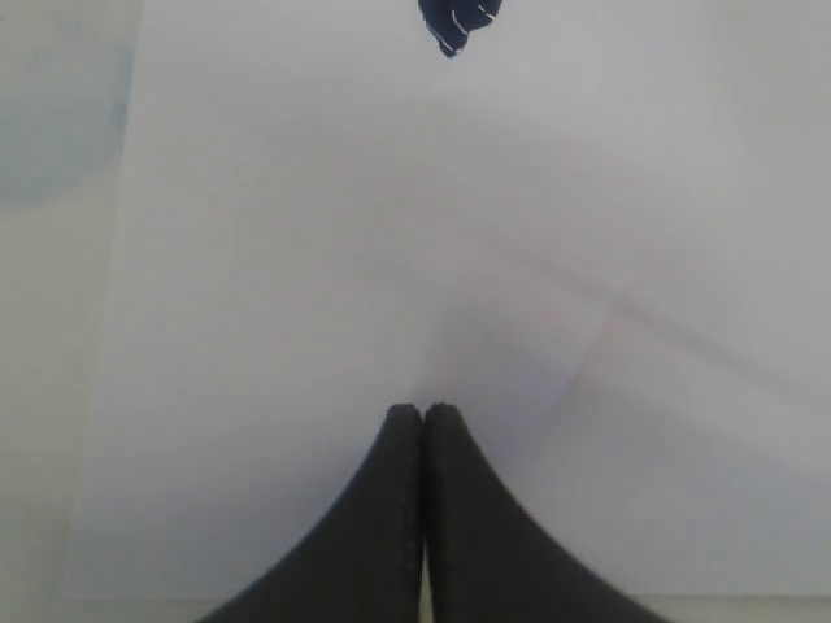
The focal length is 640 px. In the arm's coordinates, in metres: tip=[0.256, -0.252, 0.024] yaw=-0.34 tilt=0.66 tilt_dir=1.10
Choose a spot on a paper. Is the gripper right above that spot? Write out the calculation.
Paper: at (390, 261)
Spot straight below the gripper: (414, 455)
Error right in the image ≈ -0.006 m
Error up in the image ≈ 0.041 m
Image right, in the arm's axes = (cos(yaw), sin(yaw)) = (cos(-0.34), sin(-0.34)) = (0.943, -0.333)
Image up, in the arm's axes = (-sin(yaw), cos(yaw)) = (0.333, 0.943)
Move = error right × image right + error up × image up = -0.006 × (0.943, -0.333) + 0.041 × (0.333, 0.943) = (0.008, 0.041) m
Target = tip + move = (0.256, -0.252) + (0.008, 0.041) = (0.264, -0.211) m
Length of the move = √(0.008² + 0.041²) = 0.042 m
Lined up (within 0.02 m)? 0.042 ≥ 0.02, so no
